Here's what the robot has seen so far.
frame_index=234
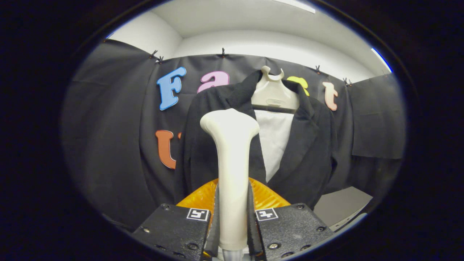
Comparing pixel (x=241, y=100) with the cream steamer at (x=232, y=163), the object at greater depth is pixel (x=241, y=100).
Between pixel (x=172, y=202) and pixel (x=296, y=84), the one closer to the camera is pixel (x=296, y=84).
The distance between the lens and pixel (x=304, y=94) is 23.1 centimetres.
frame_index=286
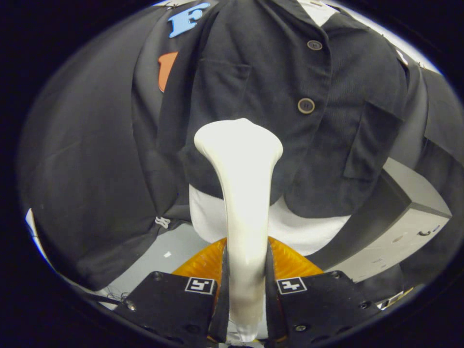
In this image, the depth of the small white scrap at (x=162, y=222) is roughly 66.2 centimetres.
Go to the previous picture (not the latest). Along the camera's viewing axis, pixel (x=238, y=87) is 22.3 centimetres out.
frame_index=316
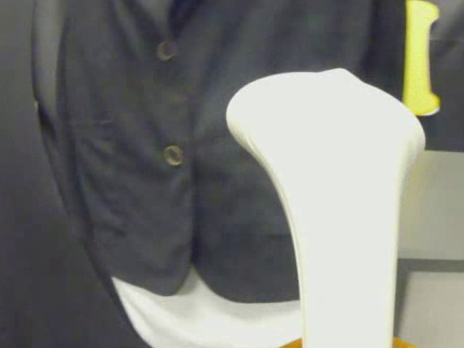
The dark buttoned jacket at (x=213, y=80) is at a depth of 25.8 centimetres.
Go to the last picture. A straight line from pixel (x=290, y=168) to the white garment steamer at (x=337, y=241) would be 3.5 centimetres long.
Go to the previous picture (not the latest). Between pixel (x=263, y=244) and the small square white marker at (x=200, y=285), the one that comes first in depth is the small square white marker at (x=200, y=285).
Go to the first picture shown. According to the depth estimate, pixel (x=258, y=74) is 24.2 centimetres from the camera.
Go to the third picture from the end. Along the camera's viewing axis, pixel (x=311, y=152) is 21.3 centimetres out.
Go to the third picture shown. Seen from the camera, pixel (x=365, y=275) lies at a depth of 10.4 centimetres.
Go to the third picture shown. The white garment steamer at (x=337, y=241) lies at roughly 11.0 centimetres from the camera.
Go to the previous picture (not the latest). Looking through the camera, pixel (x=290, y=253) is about 9.7 centimetres away.
